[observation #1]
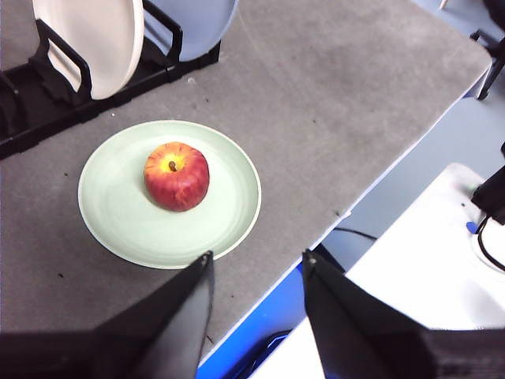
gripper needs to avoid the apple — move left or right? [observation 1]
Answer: right
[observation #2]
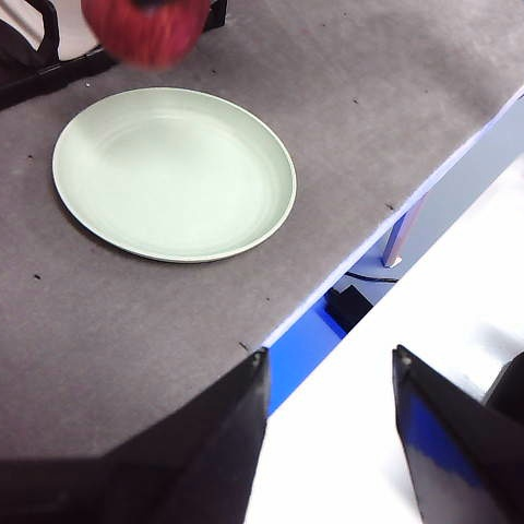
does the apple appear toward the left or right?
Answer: left
